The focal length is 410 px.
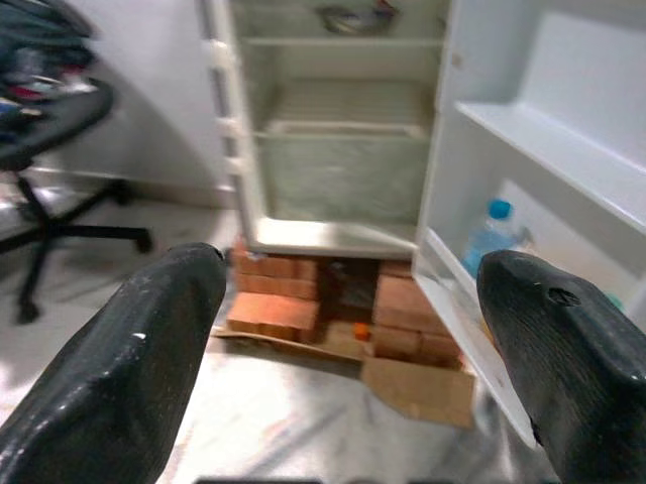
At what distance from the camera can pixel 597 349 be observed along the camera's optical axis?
0.200 ft

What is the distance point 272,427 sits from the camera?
83.1cm

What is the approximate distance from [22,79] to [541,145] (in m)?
1.07

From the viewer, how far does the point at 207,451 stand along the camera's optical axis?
79.7cm

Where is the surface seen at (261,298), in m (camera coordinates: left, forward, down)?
(0.155, 1.004, 0.136)

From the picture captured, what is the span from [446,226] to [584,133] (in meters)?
0.26

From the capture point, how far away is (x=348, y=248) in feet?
2.89

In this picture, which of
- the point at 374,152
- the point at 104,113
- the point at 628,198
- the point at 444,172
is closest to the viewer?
the point at 628,198

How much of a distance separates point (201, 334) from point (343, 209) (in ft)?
2.77

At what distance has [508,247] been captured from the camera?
1.791 feet

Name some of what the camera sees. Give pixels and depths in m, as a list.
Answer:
- black office chair [63, 116]: 0.925 m
- blue cap [500, 209]: 0.529 m

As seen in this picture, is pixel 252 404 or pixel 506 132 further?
pixel 252 404

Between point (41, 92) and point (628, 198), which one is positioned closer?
point (628, 198)

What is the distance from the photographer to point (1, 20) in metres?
0.90

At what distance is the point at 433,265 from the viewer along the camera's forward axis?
0.69 m

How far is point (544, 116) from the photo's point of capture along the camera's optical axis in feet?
1.55

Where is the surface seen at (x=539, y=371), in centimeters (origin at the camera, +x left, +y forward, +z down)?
(-4.0, 7.5, 2.4)

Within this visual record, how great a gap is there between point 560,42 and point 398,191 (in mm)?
466
